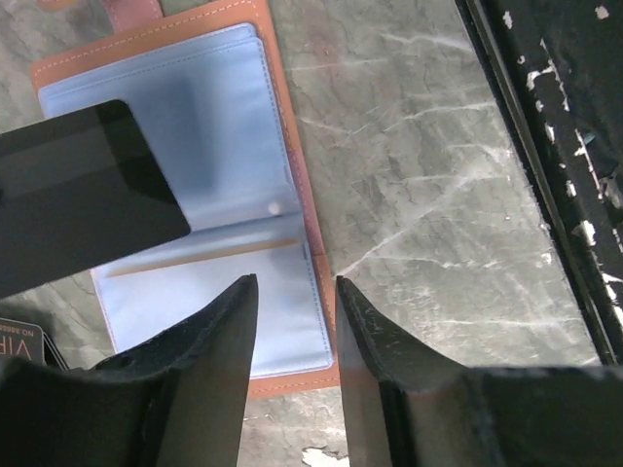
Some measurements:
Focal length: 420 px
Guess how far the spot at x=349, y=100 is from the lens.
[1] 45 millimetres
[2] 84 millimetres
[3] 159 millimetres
3
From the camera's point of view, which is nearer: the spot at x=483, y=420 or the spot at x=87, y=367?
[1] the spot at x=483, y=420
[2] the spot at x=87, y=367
1
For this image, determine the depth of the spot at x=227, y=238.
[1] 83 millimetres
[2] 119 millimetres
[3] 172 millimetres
3
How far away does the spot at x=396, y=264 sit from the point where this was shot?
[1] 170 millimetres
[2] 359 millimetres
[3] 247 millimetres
1
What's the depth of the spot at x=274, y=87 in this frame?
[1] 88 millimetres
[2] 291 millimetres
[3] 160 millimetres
3
